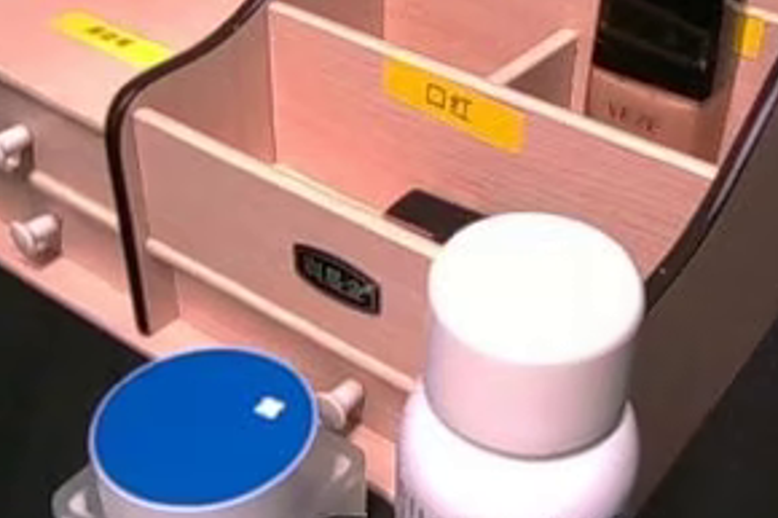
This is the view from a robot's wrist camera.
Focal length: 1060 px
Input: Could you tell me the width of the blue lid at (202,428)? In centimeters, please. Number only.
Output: 5.3
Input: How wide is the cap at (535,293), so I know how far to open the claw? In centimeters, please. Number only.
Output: 3.3
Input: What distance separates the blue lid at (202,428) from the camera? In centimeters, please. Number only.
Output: 25.6
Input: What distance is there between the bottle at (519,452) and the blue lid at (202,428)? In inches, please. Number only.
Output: 4.5
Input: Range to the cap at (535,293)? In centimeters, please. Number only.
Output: 17.1
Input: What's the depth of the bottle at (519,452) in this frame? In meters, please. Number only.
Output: 0.173
